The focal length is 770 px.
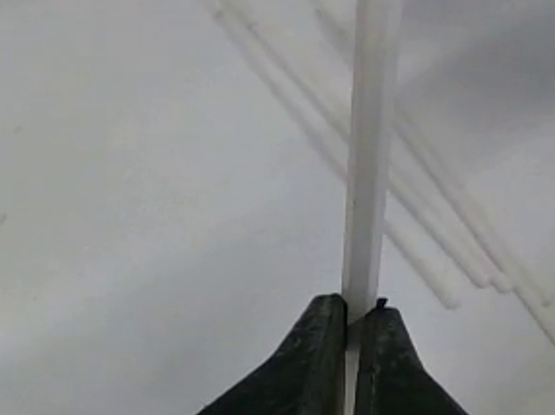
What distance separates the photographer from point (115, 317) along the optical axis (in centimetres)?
31.9

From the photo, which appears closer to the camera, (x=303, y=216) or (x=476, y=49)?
(x=303, y=216)

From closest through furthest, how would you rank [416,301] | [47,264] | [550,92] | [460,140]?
[47,264]
[416,301]
[460,140]
[550,92]

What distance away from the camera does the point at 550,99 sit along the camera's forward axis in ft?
1.43

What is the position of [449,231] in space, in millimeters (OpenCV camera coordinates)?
(90, 13, 389)

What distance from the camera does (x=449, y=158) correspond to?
0.40 meters

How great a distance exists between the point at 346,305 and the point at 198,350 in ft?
0.66

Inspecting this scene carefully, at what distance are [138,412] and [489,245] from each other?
198mm

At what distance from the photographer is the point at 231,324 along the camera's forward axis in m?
0.34

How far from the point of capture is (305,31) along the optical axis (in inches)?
14.99

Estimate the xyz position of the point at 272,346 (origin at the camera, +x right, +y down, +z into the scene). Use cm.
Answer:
(-0.1, 6.2, 34.1)

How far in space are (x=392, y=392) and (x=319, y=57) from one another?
30.2cm

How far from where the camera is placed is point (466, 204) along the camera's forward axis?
39.7 cm

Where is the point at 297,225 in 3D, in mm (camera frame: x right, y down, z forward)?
(10, 9, 358)

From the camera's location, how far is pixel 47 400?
30.3 centimetres

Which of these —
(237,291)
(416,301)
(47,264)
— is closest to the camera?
(47,264)

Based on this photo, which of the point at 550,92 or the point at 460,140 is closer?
the point at 460,140

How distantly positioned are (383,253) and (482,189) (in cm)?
7.4

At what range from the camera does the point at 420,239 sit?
382 mm

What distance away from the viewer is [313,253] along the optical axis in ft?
1.17

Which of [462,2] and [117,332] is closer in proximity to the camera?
[117,332]

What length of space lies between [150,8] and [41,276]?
0.417 ft

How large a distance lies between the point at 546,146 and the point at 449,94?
2.77 inches
